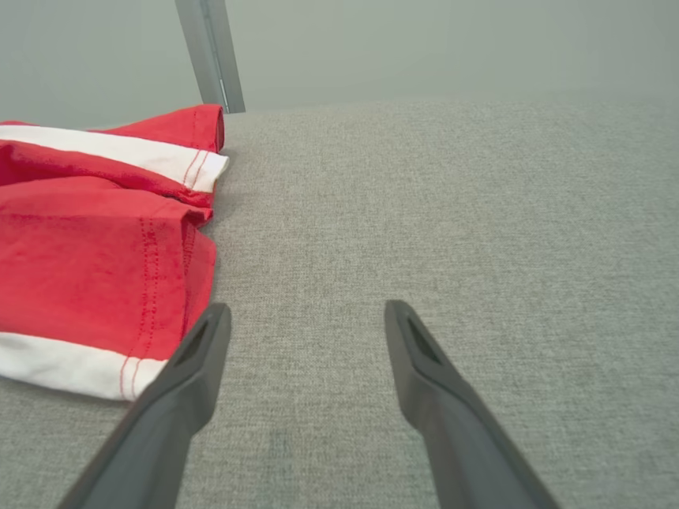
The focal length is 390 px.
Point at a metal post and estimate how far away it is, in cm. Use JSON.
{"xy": [209, 50], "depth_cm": 63.8}
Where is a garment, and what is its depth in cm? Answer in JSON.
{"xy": [24, 252], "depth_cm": 18.4}
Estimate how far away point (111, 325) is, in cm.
16.0
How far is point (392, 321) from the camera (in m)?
0.10
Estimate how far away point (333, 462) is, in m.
0.13
